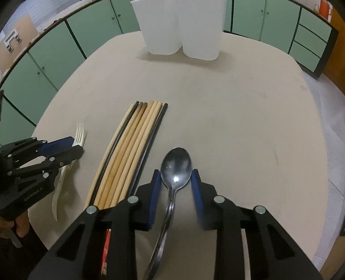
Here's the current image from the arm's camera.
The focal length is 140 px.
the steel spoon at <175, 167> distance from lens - 5 in
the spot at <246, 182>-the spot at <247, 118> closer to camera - The spot at <246, 182>
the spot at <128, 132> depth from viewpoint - 6 in
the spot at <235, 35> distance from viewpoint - 10 in
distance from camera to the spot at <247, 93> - 7 in
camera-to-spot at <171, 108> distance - 7 in
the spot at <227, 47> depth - 9 in
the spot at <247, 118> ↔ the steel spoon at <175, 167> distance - 4 in
